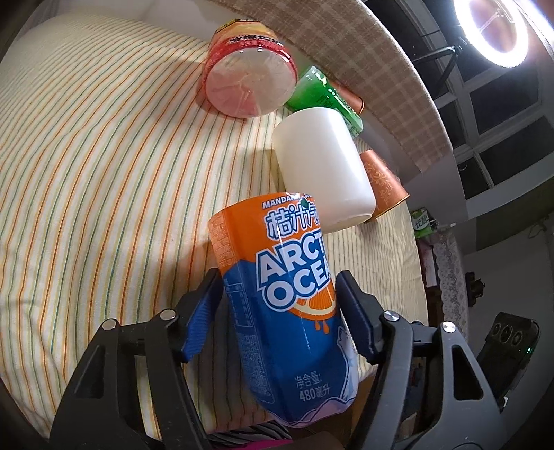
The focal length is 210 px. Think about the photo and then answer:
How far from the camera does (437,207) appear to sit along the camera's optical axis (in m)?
0.720

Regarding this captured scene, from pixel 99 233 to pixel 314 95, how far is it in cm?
26.5

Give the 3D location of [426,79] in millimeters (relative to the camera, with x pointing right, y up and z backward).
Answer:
(937, 879, -873)

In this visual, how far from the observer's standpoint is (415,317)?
0.997 ft

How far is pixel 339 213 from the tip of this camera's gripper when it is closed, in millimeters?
60

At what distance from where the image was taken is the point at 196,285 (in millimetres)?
118

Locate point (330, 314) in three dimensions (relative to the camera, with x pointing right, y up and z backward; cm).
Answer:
(2.5, -4.5, -9.1)

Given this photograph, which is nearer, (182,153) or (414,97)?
(182,153)

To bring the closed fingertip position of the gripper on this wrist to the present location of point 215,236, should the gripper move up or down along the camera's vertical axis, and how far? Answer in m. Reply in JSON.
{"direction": "up", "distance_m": 0.026}

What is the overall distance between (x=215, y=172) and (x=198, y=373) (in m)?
0.142

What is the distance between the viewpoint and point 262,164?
193 mm

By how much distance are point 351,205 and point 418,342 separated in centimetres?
10.2

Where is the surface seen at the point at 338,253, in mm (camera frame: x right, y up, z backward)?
(64, -36, -218)

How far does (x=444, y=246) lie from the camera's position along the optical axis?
90.6 centimetres

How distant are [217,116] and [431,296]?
1257 millimetres

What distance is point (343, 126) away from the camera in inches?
6.60

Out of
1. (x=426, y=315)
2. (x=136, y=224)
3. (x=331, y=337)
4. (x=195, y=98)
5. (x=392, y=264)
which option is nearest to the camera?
(x=331, y=337)

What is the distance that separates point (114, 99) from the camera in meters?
0.114

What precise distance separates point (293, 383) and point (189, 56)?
0.313m

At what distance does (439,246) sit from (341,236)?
3.561 ft

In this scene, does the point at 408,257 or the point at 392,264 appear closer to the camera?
the point at 392,264

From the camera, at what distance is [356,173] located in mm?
153

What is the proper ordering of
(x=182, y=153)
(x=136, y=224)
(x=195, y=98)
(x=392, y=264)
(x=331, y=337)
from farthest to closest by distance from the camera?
(x=392, y=264) → (x=195, y=98) → (x=182, y=153) → (x=136, y=224) → (x=331, y=337)

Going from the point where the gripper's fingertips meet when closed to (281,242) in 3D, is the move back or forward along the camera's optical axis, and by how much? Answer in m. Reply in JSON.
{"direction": "back", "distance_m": 0.040}

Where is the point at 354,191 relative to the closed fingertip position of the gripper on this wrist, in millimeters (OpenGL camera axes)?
(55, 54, -15)

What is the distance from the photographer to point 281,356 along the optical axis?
7.9 centimetres

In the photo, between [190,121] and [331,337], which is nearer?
[331,337]
